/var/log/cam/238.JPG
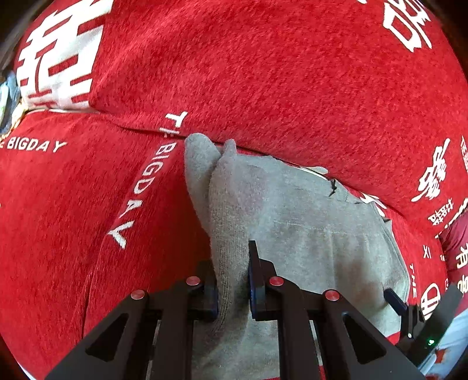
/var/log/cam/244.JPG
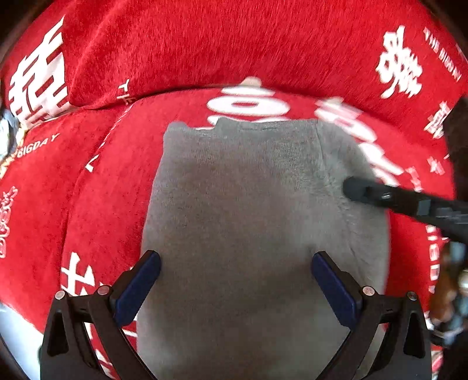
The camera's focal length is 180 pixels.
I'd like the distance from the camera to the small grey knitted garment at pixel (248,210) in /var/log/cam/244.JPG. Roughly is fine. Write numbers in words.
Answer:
Fourteen centimetres
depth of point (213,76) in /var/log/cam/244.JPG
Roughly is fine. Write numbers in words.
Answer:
Twenty-seven centimetres
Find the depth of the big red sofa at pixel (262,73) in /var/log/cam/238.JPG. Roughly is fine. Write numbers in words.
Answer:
Seventeen centimetres
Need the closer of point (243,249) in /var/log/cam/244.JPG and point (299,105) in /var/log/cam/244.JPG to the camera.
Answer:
Point (243,249) in /var/log/cam/244.JPG
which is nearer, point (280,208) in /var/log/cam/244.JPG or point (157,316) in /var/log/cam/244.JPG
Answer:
Point (157,316) in /var/log/cam/244.JPG
